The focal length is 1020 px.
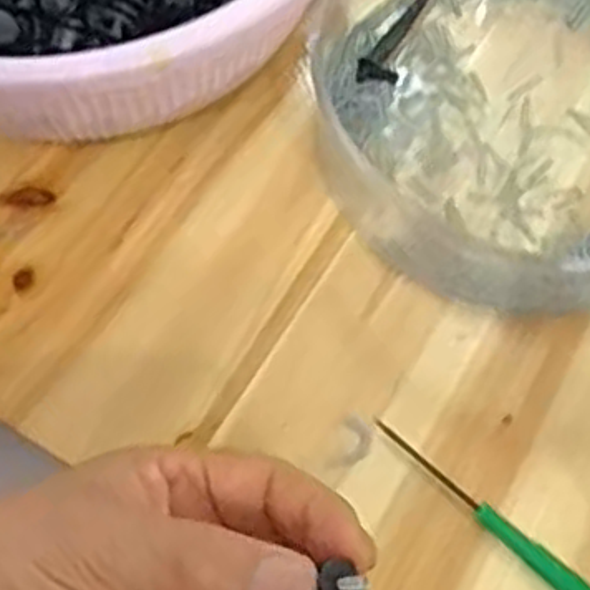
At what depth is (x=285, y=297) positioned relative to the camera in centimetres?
43.3

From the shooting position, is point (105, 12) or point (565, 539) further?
point (105, 12)

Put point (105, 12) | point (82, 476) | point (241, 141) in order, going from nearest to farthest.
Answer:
1. point (82, 476)
2. point (105, 12)
3. point (241, 141)

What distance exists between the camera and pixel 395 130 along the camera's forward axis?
460 mm

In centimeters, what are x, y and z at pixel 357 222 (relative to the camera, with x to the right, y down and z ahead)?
(2.7, -3.2, 44.7)

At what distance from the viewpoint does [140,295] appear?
1.416 feet

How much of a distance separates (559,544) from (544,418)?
4.9cm

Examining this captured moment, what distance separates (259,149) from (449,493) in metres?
0.175

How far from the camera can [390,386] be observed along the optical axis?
41.6cm

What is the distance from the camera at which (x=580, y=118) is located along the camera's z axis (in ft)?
1.532

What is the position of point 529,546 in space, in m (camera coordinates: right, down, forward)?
(0.086, 0.092, 0.382)

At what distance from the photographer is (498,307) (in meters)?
0.430

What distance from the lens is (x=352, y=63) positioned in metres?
0.474

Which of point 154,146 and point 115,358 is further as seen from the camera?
point 154,146

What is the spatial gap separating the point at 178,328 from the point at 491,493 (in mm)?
141

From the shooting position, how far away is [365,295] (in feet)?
1.424

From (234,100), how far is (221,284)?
98mm

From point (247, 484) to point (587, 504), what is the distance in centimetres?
15.1

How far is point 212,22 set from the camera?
36.6cm

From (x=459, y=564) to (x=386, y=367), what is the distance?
0.082 m

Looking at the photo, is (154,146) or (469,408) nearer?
(469,408)

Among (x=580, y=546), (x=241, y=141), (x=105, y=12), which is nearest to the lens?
(x=580, y=546)

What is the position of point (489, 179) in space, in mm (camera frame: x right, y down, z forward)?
(87, -51, 453)
